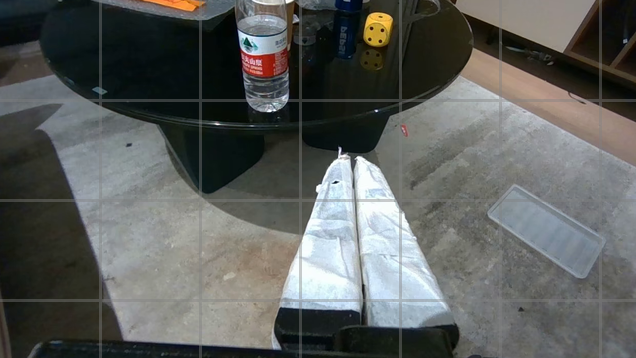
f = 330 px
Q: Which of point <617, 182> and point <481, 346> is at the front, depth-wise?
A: point <481, 346>
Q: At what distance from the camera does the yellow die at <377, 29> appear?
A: 63.3 centimeters
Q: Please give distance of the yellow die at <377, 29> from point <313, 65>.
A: 14.9 centimeters
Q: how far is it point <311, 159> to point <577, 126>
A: 105.5 centimeters
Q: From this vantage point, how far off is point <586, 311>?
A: 75.1 centimeters
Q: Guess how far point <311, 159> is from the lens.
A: 104.8 centimeters
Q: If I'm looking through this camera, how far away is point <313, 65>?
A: 60.2 centimeters
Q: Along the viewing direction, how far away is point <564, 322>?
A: 73.0 centimeters
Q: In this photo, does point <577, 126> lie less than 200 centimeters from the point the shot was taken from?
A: yes
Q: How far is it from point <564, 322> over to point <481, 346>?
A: 21.7 centimeters
